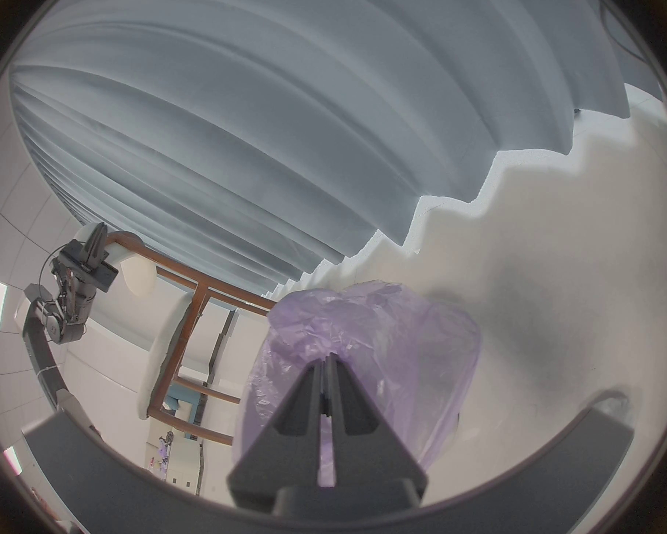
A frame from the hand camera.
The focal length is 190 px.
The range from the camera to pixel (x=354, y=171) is 35.4 centimeters.
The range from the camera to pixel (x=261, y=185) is 42.6 centimeters.
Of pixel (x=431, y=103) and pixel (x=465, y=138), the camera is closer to pixel (x=431, y=103).
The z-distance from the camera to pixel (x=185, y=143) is 32.9 centimeters.
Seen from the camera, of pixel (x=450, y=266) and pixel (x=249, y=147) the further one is pixel (x=249, y=147).
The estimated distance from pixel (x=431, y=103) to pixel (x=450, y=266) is 27.9 centimeters.
